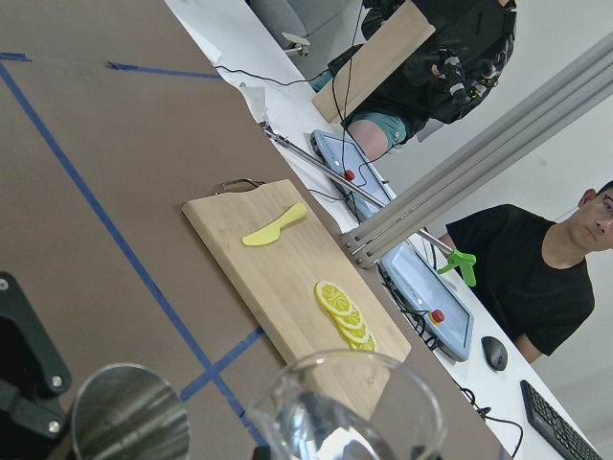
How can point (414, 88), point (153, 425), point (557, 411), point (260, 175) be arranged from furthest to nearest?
point (414, 88), point (557, 411), point (260, 175), point (153, 425)

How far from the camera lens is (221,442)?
38.9 cm

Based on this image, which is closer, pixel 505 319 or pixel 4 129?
pixel 4 129

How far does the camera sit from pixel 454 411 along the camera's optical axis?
0.69 m

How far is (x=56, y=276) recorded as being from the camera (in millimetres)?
372

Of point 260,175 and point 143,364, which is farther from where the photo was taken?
point 260,175

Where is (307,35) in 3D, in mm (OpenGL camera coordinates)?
(2, 1034, -2379)

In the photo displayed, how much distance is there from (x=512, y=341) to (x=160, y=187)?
1.34 m

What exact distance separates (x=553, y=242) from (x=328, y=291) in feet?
3.57

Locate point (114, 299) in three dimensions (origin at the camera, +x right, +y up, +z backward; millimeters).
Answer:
(-173, -64, -397)

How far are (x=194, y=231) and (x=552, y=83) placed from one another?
1.567 feet

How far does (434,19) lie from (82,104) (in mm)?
993

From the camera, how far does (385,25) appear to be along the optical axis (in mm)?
1243

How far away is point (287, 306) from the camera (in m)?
0.53

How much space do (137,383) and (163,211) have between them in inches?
14.30

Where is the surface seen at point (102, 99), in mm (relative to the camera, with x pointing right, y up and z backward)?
(-252, 159, -544)

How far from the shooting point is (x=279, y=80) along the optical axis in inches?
51.36

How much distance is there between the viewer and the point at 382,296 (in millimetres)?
736

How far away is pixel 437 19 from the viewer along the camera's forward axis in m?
1.18

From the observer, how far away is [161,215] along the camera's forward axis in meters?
0.50

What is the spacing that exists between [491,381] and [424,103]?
99.5cm

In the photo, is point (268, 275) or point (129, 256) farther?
point (268, 275)

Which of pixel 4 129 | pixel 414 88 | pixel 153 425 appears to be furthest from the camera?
pixel 414 88
